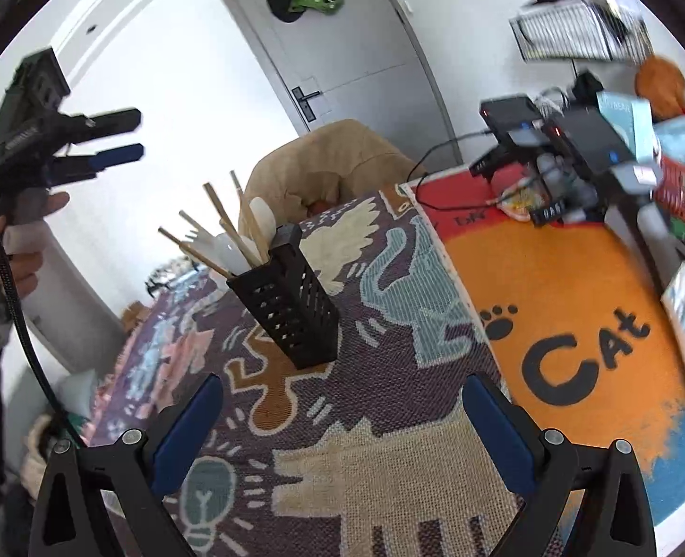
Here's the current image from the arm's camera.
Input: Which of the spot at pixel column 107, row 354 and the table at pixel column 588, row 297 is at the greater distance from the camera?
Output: the spot at pixel column 107, row 354
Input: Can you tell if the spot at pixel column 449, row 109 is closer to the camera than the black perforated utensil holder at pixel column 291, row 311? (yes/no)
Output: no
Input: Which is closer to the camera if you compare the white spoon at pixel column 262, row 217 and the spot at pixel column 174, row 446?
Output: the spot at pixel column 174, row 446
